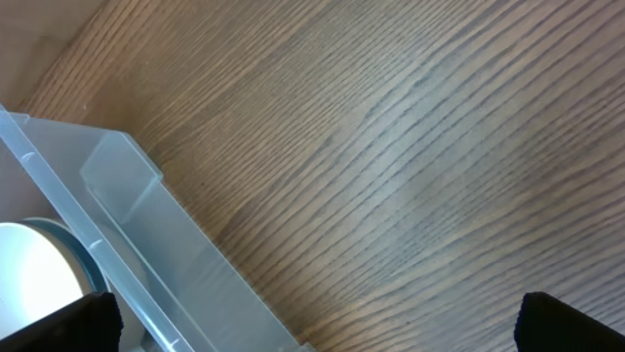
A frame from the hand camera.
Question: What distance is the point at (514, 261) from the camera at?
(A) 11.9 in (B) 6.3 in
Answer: A

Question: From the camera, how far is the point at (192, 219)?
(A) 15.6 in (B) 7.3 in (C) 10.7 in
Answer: A

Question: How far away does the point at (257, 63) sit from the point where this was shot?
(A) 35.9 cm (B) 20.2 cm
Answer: A

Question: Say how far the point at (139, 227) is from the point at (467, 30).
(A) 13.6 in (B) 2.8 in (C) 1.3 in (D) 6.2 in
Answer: A

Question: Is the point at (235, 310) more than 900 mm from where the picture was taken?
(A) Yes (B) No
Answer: B

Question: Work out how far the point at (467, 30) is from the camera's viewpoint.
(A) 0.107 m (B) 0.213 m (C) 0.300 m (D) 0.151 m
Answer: C

